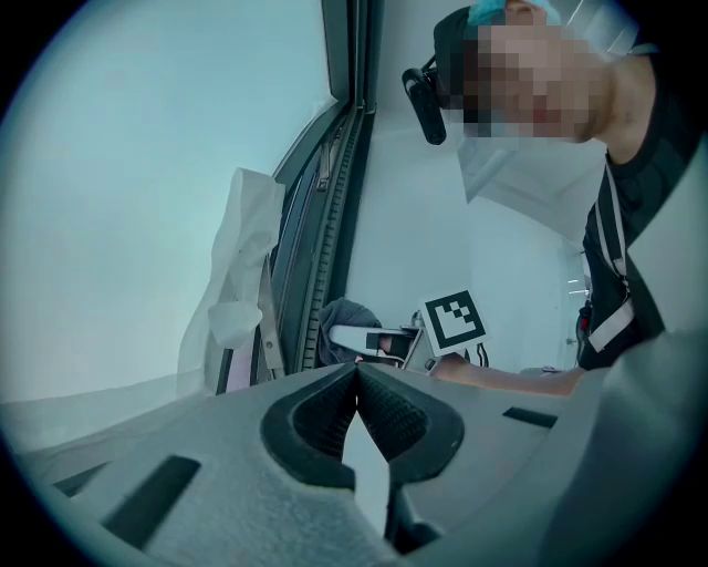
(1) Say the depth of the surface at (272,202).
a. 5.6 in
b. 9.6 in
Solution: b.
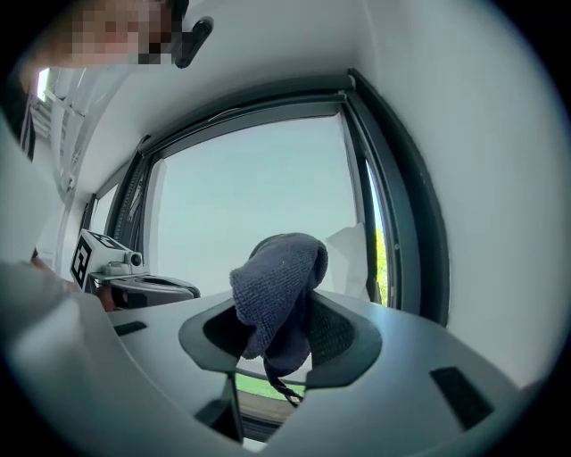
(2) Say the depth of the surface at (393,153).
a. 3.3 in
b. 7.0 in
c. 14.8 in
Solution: b.
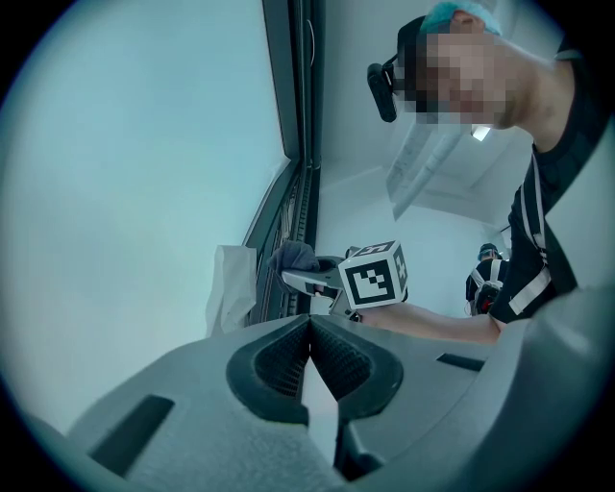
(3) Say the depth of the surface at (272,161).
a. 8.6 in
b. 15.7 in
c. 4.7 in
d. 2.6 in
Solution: b.
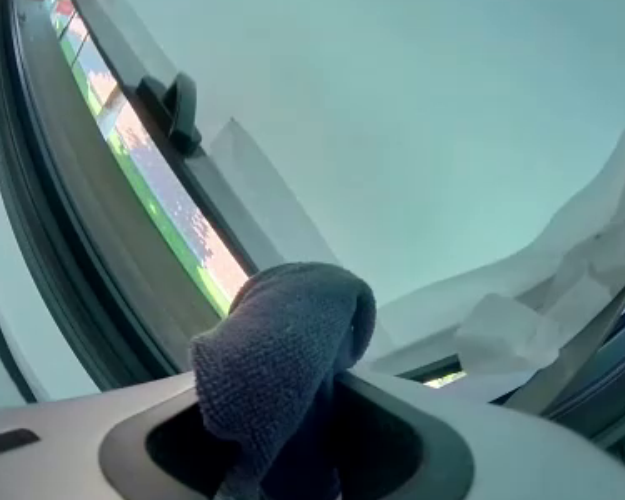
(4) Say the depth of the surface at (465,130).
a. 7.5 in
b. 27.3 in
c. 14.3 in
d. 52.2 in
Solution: a.
